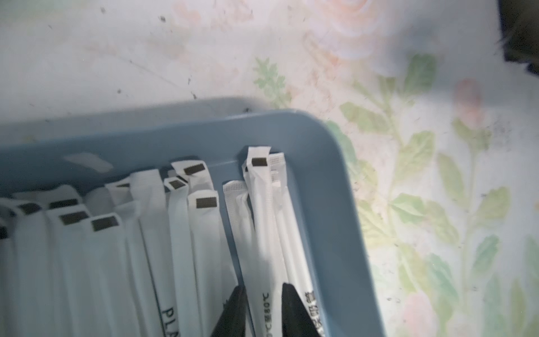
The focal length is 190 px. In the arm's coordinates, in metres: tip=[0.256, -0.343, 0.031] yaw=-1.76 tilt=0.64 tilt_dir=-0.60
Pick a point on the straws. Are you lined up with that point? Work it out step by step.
Straws: pixel (262, 233)
Spot straight below the gripper: (260, 283)
Gap right in the picture ~ 0.002 m
Gap up in the picture ~ 0.024 m
Picture right, in the arm's axes = (cos(yaw), sin(yaw)) = (cos(-1.76), sin(-1.76)) = (-0.188, -0.982)
Picture up, in the arm's axes = (-sin(yaw), cos(yaw)) = (0.982, -0.188)
Move = gap right * picture right + gap up * picture up = 0.002 * (-0.188, -0.982) + 0.024 * (0.982, -0.188) = (0.023, -0.006) m
Target = tip + move = (0.256, -0.343) + (0.023, -0.006) = (0.279, -0.349) m
Distance to move = sqrt(0.023**2 + (-0.006)**2) = 0.024 m
Lined up (within 0.02 m)? 0.024 >= 0.02, so no
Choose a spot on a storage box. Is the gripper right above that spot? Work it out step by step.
Storage box: pixel (335, 204)
Spot straight below the gripper: (260, 283)
Gap right in the picture ~ 0.035 m
Gap up in the picture ~ 0.038 m
Picture right, in the arm's axes = (cos(yaw), sin(yaw)) = (cos(-1.76), sin(-1.76)) = (-0.188, -0.982)
Picture up, in the arm's axes = (-sin(yaw), cos(yaw)) = (0.982, -0.188)
Move = gap right * picture right + gap up * picture up = 0.035 * (-0.188, -0.982) + 0.038 * (0.982, -0.188) = (0.031, -0.042) m
Target = tip + move = (0.256, -0.343) + (0.031, -0.042) = (0.287, -0.385) m
Distance to move = sqrt(0.031**2 + (-0.042)**2) = 0.052 m
Lined up (within 0.02 m)? 0.052 >= 0.02, so no
